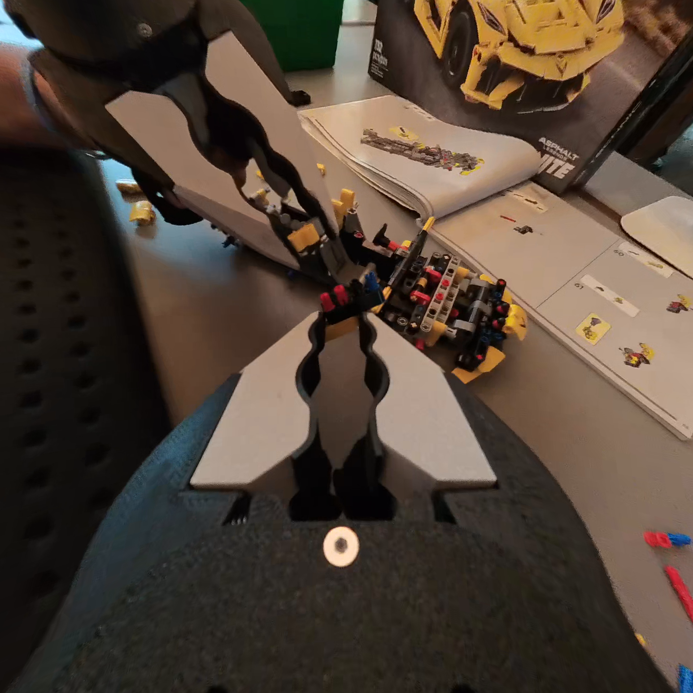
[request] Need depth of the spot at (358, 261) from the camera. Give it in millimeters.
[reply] 229 millimeters, roughly.
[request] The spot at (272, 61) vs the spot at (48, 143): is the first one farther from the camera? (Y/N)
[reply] N
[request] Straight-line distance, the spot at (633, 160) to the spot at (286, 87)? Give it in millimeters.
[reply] 2532 millimeters
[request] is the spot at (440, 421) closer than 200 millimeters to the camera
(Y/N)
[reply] Y
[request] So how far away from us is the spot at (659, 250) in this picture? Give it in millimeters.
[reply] 317 millimeters, roughly.
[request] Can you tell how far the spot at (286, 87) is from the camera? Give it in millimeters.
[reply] That's 142 millimeters.
